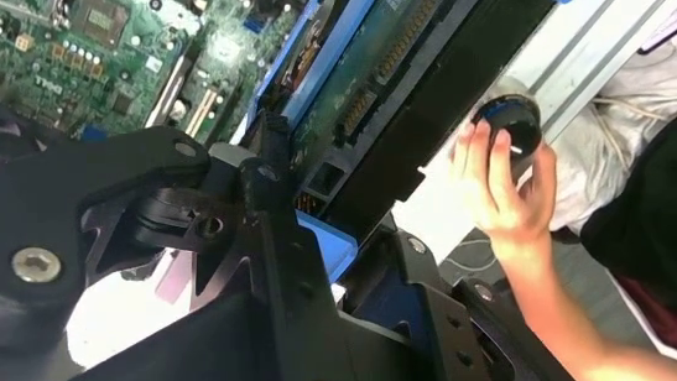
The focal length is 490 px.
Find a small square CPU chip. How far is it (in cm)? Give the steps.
Location: (102, 19)
Endpoints: (78, 7), (122, 30)
Size in the image = √((122 - 78)² + (30 - 7)²) = 50 px
Actual size ≈ 4.1 cm
Distance from the camera = focal length · actual size / size in the image = 490 · 4.1 / 50 = 40.2 cm
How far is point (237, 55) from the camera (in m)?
0.446
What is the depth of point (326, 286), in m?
0.084
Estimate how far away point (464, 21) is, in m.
0.100
